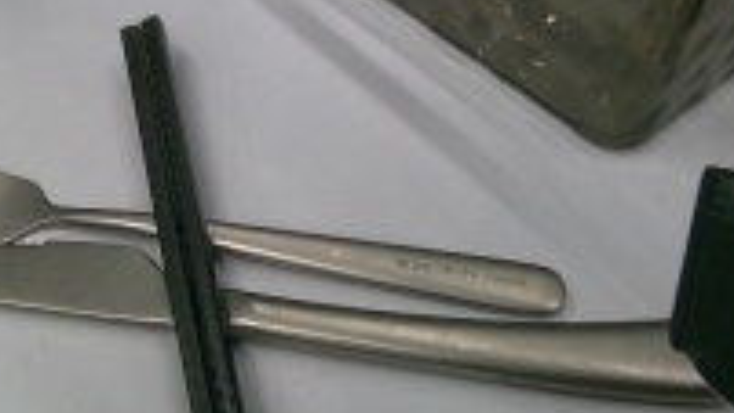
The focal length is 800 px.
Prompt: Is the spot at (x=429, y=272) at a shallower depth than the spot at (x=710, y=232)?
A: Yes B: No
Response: B

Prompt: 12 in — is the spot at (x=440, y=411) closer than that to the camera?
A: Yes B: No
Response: A

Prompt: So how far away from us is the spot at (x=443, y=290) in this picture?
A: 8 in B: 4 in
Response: A

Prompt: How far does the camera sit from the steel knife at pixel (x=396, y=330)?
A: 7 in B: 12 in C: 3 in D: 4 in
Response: A

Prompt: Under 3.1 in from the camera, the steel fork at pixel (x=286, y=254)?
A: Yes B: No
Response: B

